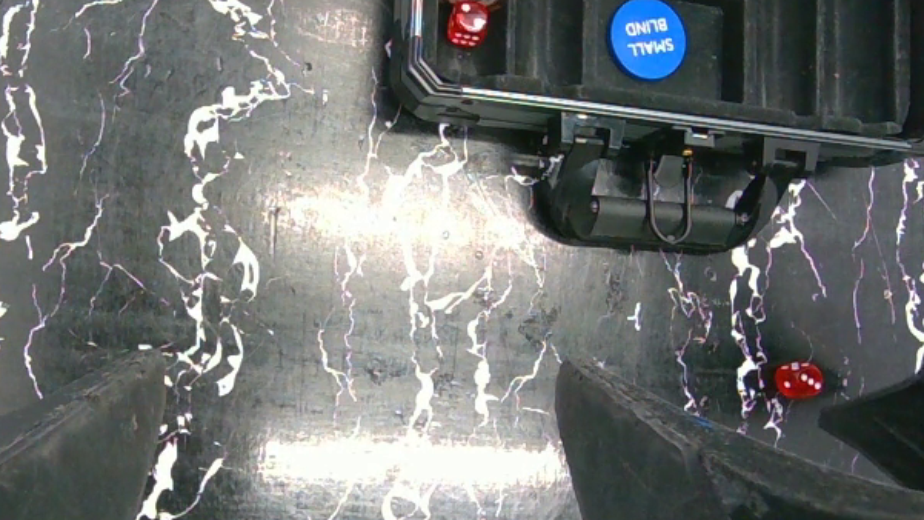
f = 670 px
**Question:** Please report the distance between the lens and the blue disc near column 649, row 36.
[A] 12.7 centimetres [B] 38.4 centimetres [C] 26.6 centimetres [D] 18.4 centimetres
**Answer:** [B]

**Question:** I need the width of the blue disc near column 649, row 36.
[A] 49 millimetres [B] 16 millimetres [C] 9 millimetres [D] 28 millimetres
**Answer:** [A]

